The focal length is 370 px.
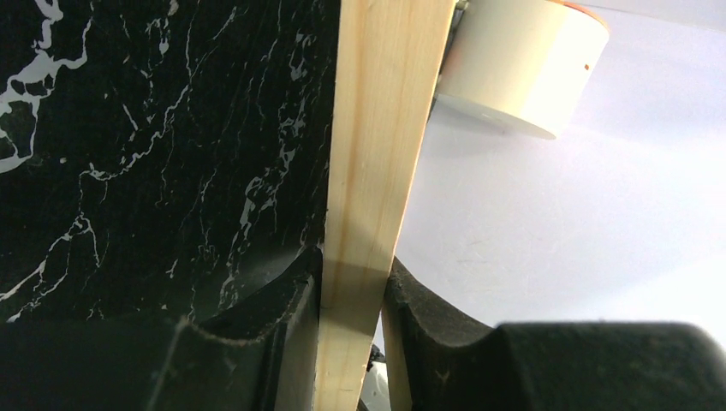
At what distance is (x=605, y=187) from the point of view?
2.447 ft

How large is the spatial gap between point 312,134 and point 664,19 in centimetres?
76.9

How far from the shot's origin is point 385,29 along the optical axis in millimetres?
77

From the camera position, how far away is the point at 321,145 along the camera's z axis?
0.423m

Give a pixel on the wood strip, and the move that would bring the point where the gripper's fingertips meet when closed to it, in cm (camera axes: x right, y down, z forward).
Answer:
[368, 128], offset (0.5, -3.7, -5.9)

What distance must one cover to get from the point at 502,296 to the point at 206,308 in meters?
0.669

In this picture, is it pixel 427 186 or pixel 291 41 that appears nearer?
pixel 291 41

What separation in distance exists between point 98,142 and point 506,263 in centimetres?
79.0

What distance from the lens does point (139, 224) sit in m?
0.243

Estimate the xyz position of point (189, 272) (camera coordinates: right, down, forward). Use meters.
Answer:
(-0.139, 0.053, 0.307)

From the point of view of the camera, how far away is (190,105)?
9.54 inches

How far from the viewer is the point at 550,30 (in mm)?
537

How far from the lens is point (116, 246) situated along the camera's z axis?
0.233m

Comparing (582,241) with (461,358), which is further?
(582,241)

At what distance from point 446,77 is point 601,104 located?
37.0 centimetres

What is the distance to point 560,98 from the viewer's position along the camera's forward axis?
57.0 centimetres

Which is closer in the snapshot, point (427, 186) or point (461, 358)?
point (461, 358)

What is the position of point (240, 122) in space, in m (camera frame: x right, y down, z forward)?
(-0.091, -0.068, 0.290)
